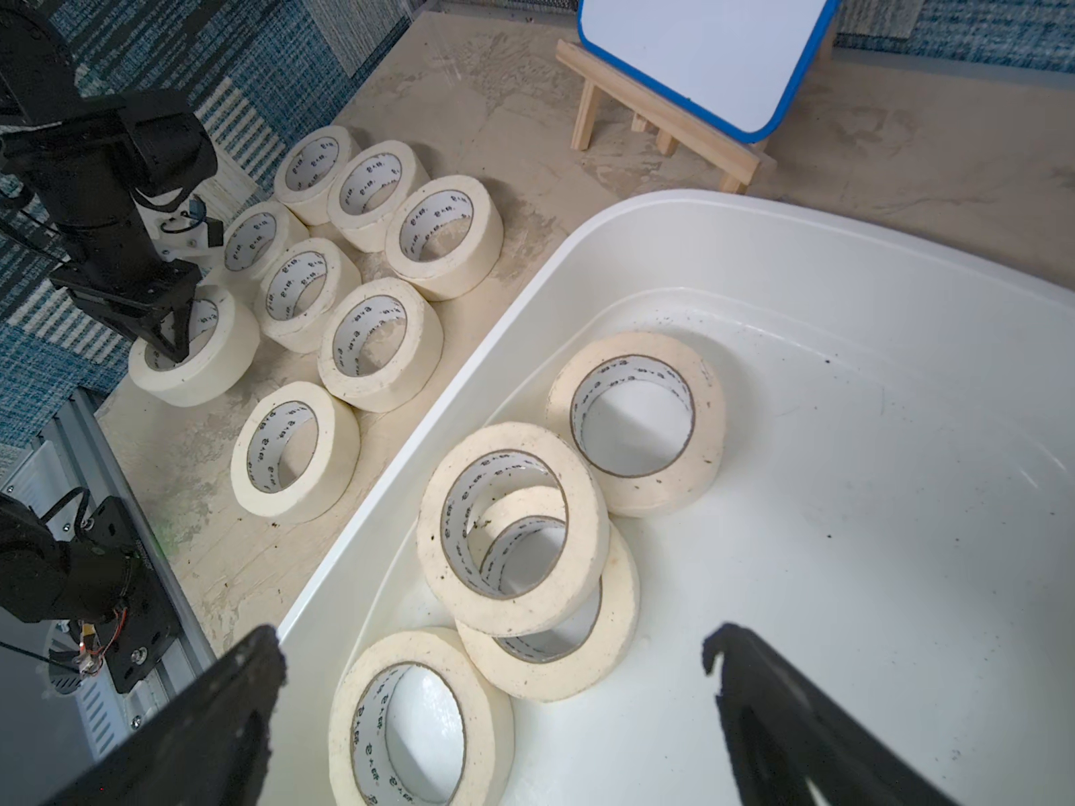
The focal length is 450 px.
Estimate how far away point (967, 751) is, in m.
0.221
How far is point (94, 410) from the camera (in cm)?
61.5
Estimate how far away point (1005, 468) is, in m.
0.252
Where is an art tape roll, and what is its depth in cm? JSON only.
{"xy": [631, 356], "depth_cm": 32.2}
